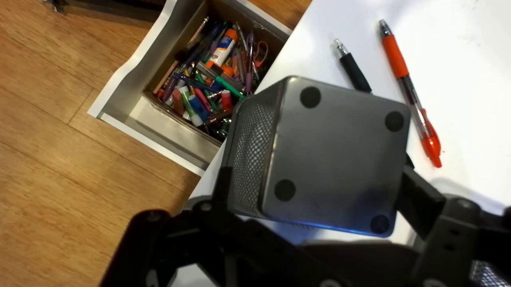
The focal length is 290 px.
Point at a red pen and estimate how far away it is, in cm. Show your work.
Pixel: (430, 140)
Endpoints: (382, 20), (440, 167)
Span in the image = √((440 − 382)² + (167 − 20)²) = 158 px
Physical span ≈ 14.4 cm
Depth = focal length × physical span / span in the image = 290 × 14.4 / 158 = 26.4 cm
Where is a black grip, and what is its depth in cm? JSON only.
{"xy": [359, 82], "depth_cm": 25.6}
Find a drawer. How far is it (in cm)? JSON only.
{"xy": [125, 107], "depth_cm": 55.9}
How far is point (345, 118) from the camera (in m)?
0.136
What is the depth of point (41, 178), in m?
0.937
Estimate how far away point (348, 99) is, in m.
0.136
